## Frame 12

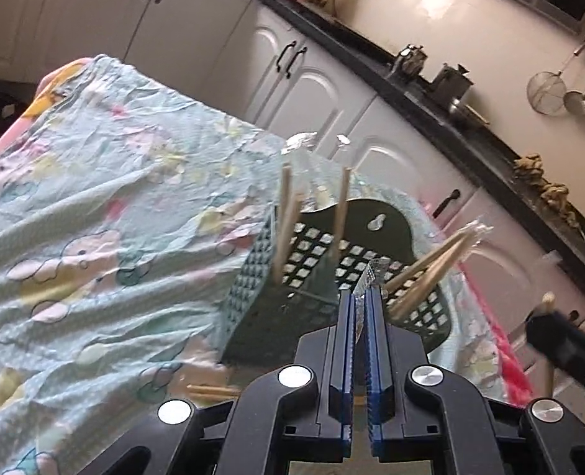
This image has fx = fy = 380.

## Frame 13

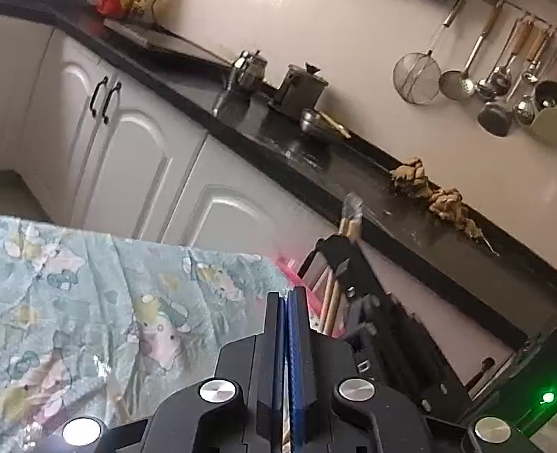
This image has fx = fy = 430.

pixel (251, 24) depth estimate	148.2 centimetres
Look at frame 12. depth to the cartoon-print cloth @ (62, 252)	29.7 centimetres
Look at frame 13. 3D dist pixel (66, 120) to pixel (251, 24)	75.6 centimetres
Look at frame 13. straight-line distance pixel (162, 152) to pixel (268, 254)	37.9 centimetres
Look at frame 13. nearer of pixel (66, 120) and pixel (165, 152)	pixel (165, 152)
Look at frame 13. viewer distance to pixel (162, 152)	102.8 centimetres
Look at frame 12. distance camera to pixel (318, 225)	31.9 centimetres
